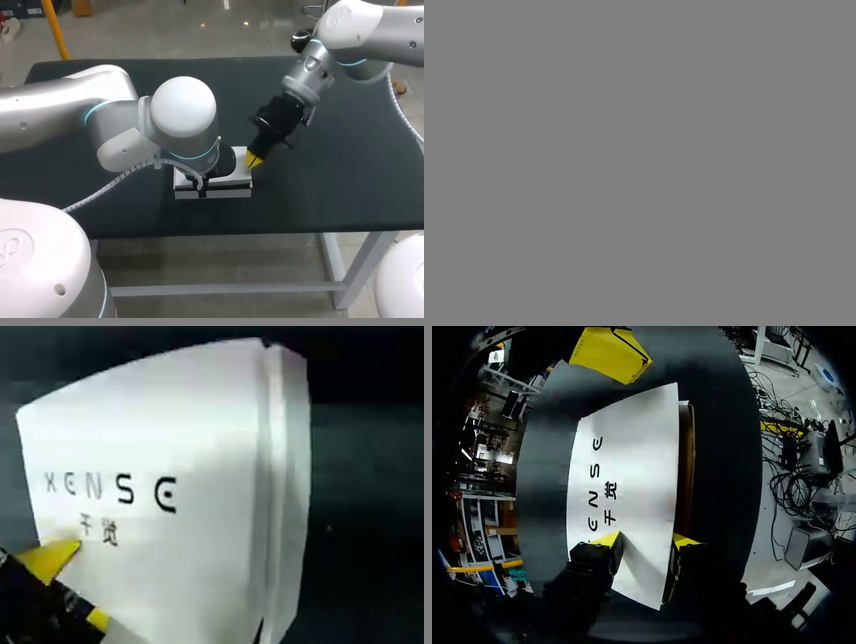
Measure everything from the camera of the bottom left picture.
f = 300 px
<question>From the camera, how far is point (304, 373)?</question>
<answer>4.8 in</answer>
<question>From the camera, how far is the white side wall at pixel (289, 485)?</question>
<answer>4.5 in</answer>
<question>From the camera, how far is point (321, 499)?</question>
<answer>5.6 in</answer>
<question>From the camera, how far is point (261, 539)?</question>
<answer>4.5 in</answer>
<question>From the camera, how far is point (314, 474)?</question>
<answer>5.5 in</answer>
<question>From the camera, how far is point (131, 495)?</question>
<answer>5.4 in</answer>
